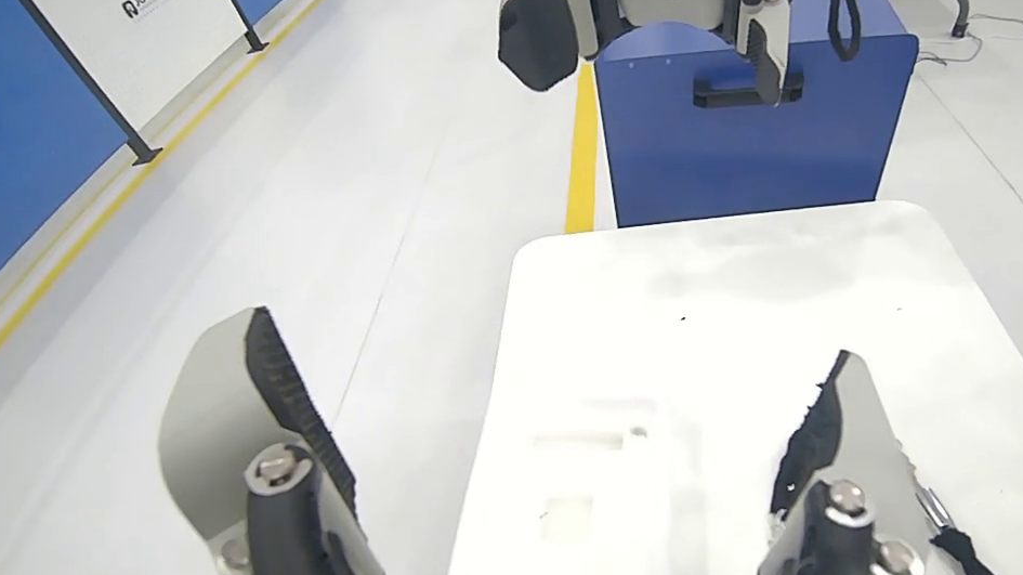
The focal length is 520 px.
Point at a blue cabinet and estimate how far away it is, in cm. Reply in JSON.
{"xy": [759, 159], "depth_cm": 75.5}
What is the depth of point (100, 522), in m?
1.332
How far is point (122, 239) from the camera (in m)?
2.317
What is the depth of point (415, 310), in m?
1.640
